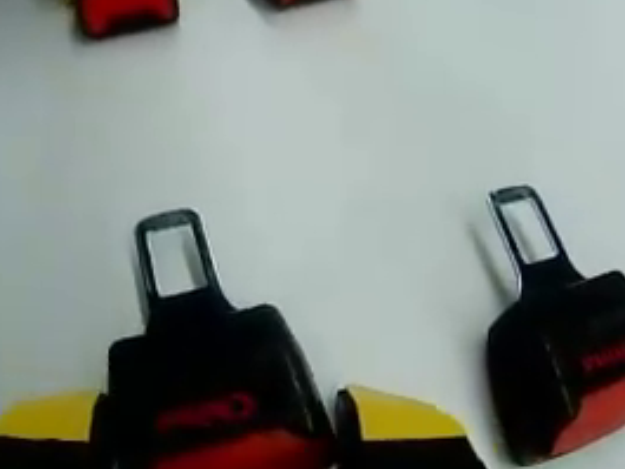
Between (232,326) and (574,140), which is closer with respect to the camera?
(232,326)

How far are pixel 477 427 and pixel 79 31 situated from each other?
27.3cm

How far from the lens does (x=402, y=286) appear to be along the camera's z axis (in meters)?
0.170

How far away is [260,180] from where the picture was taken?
0.625 feet

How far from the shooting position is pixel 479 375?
0.153 meters

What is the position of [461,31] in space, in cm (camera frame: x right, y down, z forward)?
(8.6, -10.8, 25.3)

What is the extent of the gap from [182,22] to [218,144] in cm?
9.7

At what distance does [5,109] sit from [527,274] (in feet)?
0.795

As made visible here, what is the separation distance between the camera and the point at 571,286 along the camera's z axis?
0.477ft

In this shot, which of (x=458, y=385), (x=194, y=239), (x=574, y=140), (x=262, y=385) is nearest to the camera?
(x=262, y=385)

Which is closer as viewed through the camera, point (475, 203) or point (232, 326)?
point (232, 326)

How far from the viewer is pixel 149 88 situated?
8.55 inches

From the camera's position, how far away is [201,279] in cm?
16.6

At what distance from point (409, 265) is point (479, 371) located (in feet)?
0.148

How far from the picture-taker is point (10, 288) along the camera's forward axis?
0.517ft

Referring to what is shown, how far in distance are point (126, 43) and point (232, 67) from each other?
0.211 feet

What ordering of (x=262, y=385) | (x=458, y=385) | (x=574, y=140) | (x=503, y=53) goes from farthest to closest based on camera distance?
1. (x=503, y=53)
2. (x=574, y=140)
3. (x=458, y=385)
4. (x=262, y=385)

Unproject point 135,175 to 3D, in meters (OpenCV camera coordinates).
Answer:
(-0.070, -0.023, 0.189)

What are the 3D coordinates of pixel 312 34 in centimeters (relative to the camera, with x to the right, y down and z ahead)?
(0.3, -10.2, 24.4)

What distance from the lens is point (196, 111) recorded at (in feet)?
0.688

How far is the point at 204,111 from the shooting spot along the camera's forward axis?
0.210m

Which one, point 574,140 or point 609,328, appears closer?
point 609,328

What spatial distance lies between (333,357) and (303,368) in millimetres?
37
